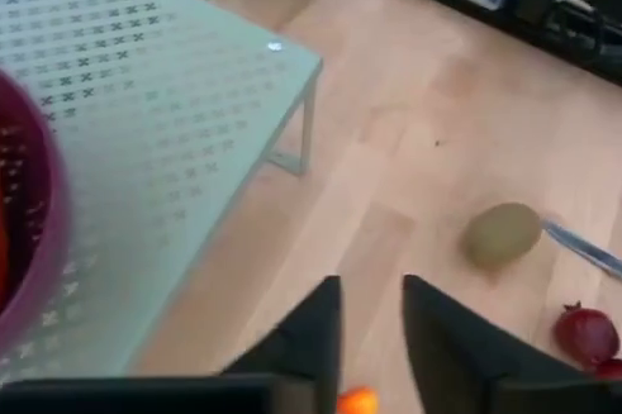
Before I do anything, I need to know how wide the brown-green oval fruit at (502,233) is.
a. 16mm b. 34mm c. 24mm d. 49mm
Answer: d. 49mm
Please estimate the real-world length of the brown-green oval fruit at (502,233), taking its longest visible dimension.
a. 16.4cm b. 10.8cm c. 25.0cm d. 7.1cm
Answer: d. 7.1cm
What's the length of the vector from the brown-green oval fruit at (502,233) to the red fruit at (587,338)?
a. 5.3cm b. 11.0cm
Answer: b. 11.0cm
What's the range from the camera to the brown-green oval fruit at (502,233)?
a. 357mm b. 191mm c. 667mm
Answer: a. 357mm
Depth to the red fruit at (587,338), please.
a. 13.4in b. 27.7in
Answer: a. 13.4in
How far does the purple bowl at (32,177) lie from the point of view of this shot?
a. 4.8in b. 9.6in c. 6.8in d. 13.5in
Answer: c. 6.8in
